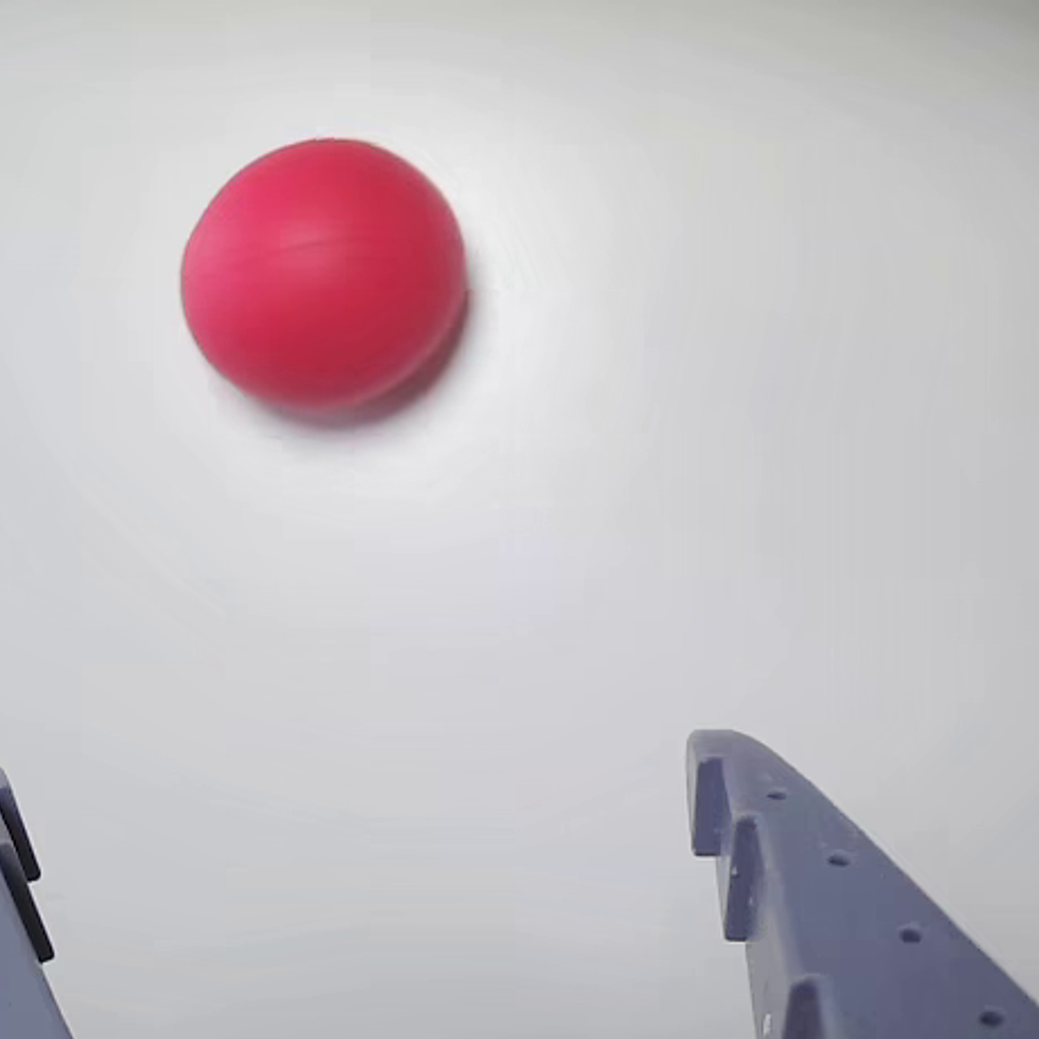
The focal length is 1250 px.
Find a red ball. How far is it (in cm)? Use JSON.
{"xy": [326, 272], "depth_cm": 22.4}
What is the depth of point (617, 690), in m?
0.275
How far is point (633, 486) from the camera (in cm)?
27.8
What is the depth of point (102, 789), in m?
0.272
